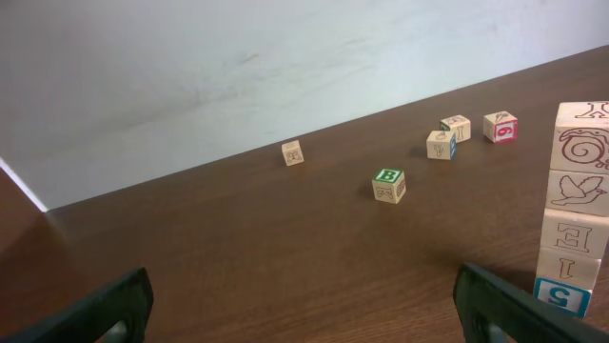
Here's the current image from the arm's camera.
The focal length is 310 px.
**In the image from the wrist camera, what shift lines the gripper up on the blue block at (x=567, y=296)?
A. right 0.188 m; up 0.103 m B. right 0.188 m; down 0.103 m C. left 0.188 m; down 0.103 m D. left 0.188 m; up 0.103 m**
B

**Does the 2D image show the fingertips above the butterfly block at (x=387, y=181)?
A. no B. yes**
A

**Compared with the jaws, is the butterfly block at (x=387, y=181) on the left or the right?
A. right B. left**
A

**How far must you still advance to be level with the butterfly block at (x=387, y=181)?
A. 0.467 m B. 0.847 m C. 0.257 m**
C

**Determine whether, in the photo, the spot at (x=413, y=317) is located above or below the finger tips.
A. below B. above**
A

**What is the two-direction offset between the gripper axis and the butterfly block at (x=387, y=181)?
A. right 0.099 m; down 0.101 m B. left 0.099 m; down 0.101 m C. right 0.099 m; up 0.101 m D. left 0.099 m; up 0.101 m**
A

